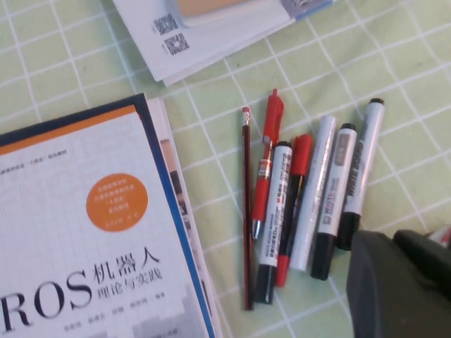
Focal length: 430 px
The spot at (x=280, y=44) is 0 centimetres above the table.
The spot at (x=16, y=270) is 4 centimetres above the table.
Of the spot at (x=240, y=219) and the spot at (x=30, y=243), the spot at (x=240, y=219) is lower.
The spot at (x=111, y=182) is 3 centimetres above the table.
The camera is 37 centimetres above the table.
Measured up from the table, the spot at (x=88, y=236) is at 4 centimetres.
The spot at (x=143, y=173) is 4 centimetres above the table.
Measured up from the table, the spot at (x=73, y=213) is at 3 centimetres.
